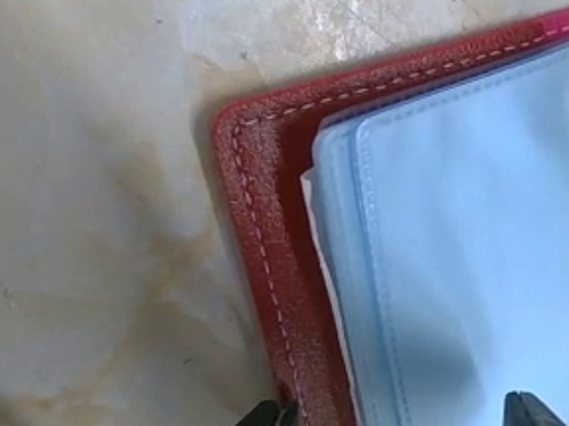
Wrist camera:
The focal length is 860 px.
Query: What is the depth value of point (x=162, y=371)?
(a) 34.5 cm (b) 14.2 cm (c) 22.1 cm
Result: b
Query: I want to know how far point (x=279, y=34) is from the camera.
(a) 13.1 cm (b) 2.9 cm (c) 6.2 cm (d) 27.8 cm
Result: a
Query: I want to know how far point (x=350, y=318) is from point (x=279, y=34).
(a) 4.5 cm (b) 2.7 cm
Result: a
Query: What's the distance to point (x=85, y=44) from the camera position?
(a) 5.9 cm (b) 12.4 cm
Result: b
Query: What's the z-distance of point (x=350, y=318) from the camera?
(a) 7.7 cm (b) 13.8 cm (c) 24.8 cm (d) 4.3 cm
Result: b
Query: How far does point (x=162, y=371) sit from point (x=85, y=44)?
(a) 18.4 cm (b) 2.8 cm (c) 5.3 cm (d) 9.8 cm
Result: c
